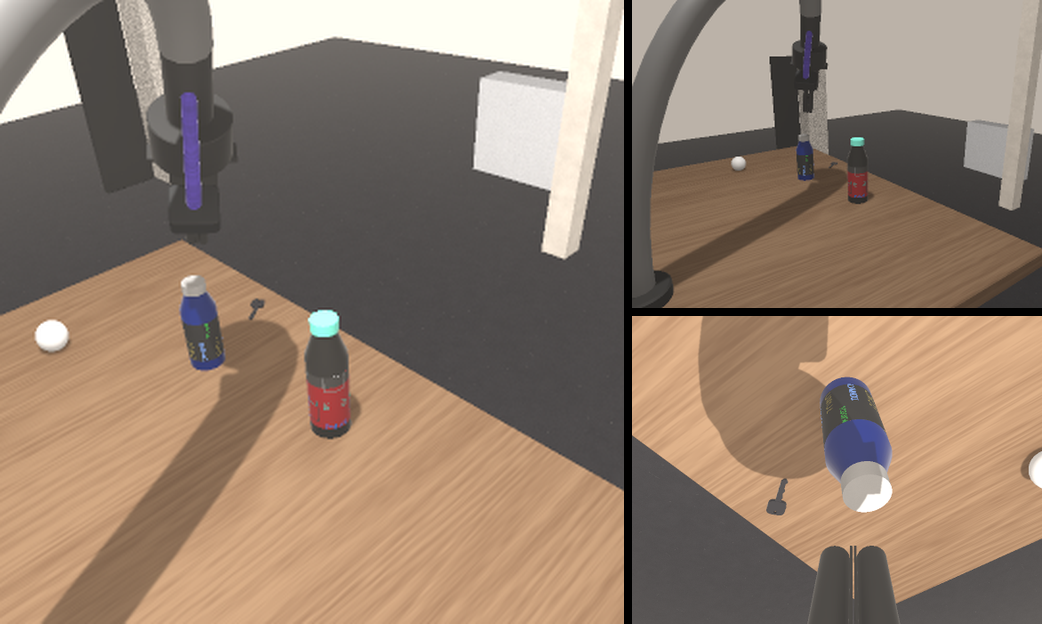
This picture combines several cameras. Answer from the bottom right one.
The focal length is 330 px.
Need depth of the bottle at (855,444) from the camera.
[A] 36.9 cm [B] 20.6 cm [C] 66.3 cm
B

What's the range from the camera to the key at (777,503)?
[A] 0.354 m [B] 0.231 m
A

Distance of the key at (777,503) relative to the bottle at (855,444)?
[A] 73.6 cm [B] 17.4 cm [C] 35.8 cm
B

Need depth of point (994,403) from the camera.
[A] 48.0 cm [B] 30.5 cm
B

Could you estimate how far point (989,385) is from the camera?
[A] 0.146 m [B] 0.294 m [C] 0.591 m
B

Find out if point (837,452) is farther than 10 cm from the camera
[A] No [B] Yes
B

